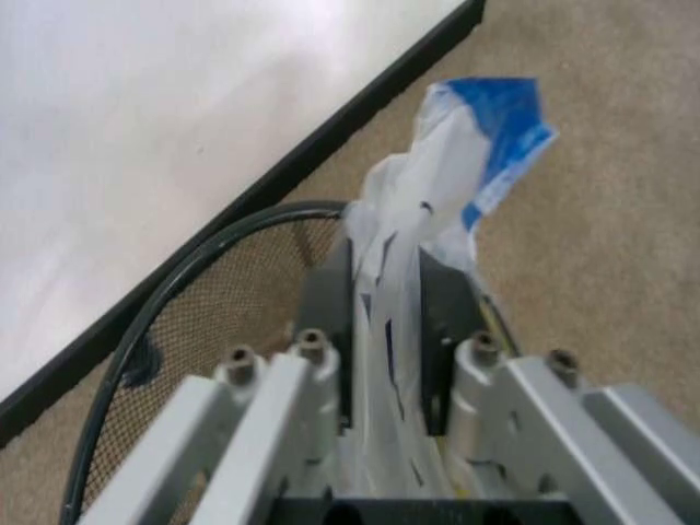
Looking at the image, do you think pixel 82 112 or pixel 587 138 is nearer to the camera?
pixel 82 112

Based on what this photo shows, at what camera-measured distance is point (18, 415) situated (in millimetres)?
433

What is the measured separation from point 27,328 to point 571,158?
0.710 m

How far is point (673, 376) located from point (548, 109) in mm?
316

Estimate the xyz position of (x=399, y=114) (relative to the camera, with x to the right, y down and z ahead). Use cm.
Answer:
(8.3, -18.0, 56.5)

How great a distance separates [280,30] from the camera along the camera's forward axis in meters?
0.386

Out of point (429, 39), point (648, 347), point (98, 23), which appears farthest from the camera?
point (429, 39)

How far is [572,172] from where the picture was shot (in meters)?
0.507

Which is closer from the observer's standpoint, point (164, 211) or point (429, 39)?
point (164, 211)

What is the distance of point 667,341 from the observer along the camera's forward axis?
1.367 ft

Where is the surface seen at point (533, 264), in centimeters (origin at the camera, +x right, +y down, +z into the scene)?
(24.5, -0.1, 46.7)

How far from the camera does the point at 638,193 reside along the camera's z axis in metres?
0.485

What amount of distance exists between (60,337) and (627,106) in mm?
813

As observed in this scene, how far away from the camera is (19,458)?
0.439 m

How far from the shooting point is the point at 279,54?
402mm

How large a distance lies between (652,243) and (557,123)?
0.585 feet

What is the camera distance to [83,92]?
29.9 centimetres

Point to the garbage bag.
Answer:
(422,219)
